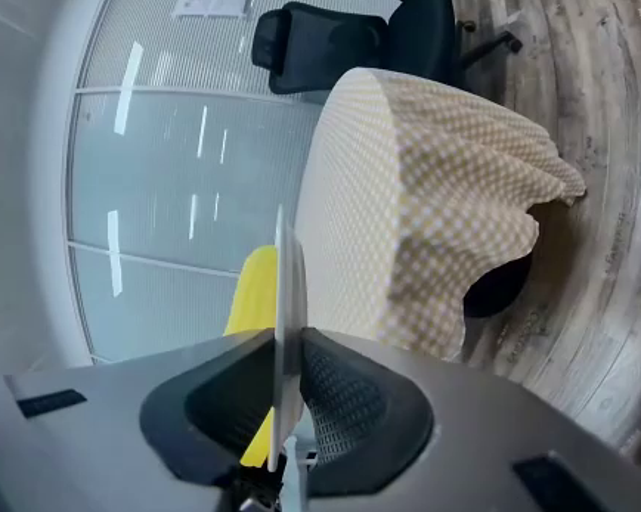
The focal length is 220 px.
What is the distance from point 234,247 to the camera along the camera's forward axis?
1.289 m

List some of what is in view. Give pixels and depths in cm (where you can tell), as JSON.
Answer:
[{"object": "plate", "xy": [288, 270]}, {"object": "table", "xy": [408, 213], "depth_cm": 26.5}, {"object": "corn", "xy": [254, 286]}]

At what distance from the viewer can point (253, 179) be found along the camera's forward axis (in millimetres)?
1180

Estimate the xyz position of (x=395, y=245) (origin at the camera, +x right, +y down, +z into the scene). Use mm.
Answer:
(91, -11, 270)

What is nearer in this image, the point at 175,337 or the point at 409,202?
the point at 409,202

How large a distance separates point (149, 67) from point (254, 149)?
0.880 metres

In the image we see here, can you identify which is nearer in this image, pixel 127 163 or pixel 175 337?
pixel 127 163

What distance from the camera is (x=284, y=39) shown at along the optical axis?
30.77 inches

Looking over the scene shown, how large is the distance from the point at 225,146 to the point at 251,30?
752 mm

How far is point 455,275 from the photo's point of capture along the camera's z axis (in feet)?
1.016

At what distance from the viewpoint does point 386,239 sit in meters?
0.285

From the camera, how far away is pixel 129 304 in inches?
50.04

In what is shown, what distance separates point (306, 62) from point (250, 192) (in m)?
0.768

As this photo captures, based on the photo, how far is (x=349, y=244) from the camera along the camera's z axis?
41.1 cm

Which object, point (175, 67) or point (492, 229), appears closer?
point (492, 229)

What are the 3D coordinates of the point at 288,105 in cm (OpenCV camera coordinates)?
(-16.2, -84.9, 107.8)

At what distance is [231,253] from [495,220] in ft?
4.237

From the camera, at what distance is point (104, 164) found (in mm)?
935
